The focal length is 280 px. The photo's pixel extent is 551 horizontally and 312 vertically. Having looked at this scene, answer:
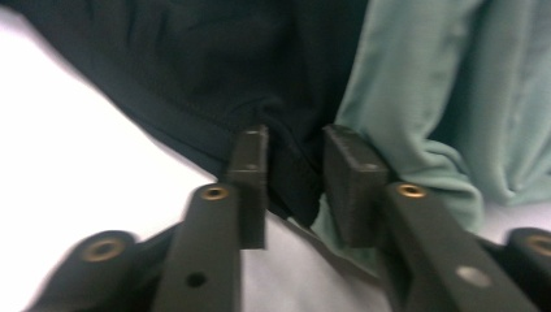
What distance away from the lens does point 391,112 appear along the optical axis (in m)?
0.083

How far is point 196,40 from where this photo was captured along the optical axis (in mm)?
113

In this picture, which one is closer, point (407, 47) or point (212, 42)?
point (407, 47)

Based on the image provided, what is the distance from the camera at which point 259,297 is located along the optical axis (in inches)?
3.68

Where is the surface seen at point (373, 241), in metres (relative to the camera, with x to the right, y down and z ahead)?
(0.027, 0.023, 0.078)

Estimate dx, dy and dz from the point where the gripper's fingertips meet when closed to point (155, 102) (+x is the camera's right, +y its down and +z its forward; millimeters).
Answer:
(-57, -30, 1)

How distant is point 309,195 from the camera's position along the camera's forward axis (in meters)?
0.100

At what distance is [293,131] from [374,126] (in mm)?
30

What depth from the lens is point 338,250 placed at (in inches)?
3.47

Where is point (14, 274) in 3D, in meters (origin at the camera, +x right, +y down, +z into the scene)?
(-0.095, 0.043, 0.102)

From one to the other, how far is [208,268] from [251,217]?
2.7 centimetres

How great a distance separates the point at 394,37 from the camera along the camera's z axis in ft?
0.264

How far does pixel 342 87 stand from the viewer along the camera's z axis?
0.101 m

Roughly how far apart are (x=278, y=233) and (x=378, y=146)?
0.044 m

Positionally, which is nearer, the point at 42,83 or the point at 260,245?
the point at 260,245

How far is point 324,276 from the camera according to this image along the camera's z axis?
96 millimetres

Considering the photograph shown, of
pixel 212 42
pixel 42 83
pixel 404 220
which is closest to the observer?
pixel 404 220

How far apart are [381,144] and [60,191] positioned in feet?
0.412

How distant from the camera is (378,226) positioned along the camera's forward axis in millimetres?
76

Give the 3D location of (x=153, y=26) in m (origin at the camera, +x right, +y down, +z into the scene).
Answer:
(-0.052, -0.056, 0.121)

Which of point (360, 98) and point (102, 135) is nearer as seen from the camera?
point (360, 98)

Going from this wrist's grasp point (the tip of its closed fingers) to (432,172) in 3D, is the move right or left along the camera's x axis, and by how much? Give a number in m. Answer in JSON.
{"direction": "right", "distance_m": 0.037}

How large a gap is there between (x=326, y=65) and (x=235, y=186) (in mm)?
56

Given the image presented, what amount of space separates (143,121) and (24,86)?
0.261ft

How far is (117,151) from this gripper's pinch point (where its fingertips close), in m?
0.076

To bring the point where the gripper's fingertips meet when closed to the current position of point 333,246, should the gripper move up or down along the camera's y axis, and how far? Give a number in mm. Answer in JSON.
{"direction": "down", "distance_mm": 20}

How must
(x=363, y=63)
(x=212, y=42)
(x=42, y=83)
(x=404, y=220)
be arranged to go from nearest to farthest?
(x=404, y=220) → (x=363, y=63) → (x=212, y=42) → (x=42, y=83)
